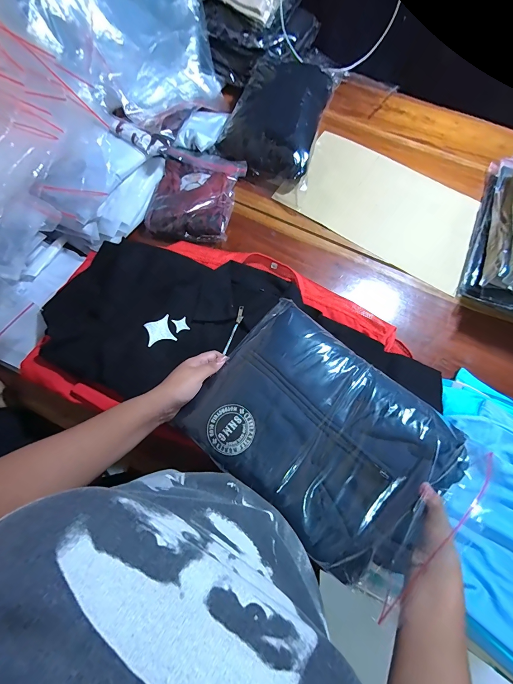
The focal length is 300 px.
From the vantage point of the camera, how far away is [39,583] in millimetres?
156

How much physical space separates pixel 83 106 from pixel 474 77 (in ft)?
3.00

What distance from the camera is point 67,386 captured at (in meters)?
0.48

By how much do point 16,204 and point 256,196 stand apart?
454mm

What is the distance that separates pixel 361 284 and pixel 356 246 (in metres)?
0.10

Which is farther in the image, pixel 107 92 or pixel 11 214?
pixel 107 92

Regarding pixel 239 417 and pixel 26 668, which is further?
pixel 239 417

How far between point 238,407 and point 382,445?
7.65 inches

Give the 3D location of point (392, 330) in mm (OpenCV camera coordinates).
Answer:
(260, -22, 578)

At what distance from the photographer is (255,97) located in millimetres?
672

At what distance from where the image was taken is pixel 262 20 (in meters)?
0.67

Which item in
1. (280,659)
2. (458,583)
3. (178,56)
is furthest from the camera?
(178,56)

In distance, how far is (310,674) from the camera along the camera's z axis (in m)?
0.16

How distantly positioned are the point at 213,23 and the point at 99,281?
0.67 m

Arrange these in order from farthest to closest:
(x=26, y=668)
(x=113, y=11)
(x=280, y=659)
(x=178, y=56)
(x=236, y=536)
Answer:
1. (x=178, y=56)
2. (x=113, y=11)
3. (x=236, y=536)
4. (x=280, y=659)
5. (x=26, y=668)

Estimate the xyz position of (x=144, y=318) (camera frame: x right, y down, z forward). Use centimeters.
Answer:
(-19.1, -3.9, 51.2)

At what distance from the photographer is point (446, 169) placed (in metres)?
0.75

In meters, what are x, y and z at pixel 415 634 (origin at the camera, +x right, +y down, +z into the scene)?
(0.173, 0.320, 0.330)

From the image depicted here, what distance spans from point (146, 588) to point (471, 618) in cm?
50.5

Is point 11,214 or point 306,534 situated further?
point 11,214

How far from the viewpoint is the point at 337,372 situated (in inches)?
17.33

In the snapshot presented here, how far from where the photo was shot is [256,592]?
0.639 ft

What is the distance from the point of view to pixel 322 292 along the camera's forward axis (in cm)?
58.4
